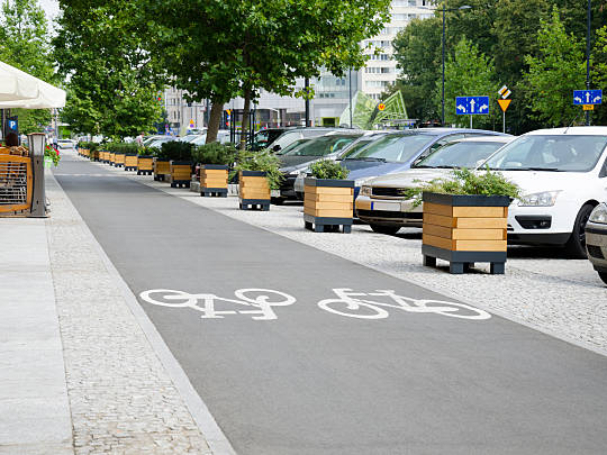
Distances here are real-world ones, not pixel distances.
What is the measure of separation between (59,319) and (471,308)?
3518 millimetres

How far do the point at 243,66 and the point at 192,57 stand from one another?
1.94 meters

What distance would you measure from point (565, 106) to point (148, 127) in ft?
91.0

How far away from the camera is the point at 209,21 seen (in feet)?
106

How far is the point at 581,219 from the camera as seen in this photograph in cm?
1372

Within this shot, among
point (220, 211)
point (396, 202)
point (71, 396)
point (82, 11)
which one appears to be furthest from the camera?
point (82, 11)

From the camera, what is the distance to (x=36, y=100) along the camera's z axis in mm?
19802

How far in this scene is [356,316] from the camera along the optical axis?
8725 mm

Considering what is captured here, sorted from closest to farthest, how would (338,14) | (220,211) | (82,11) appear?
(220,211)
(338,14)
(82,11)

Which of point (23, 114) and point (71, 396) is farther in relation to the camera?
point (23, 114)

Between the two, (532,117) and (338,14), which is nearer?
(338,14)

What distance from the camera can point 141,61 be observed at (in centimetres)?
4963

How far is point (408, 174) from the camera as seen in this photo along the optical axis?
55.7 feet

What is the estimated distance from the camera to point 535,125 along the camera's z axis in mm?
77929

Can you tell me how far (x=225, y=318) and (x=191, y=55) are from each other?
25018 mm

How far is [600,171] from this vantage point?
14101 millimetres

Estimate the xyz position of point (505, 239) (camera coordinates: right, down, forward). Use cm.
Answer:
(225, 14, 1188)

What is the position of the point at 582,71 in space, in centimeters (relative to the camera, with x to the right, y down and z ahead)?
(1437, -804, 5478)

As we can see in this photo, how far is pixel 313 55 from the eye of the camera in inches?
1266

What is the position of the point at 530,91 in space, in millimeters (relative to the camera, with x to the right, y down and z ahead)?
(13304, -7989, 62569)

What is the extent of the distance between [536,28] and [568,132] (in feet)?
185

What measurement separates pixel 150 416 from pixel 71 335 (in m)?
2.44

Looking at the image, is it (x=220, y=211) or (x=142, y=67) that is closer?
(x=220, y=211)
